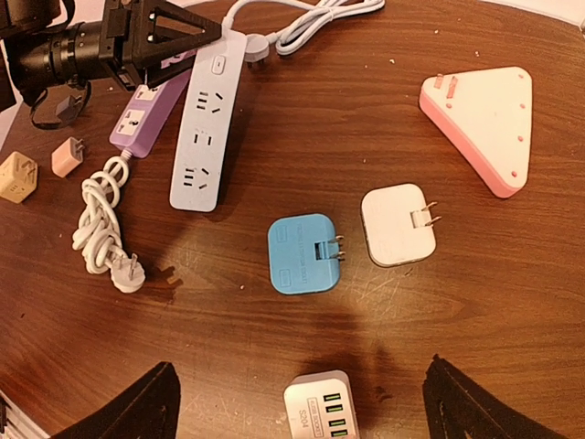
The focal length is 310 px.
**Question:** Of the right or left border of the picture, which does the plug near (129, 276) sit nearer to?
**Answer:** left

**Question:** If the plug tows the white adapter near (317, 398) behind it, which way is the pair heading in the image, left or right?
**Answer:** left

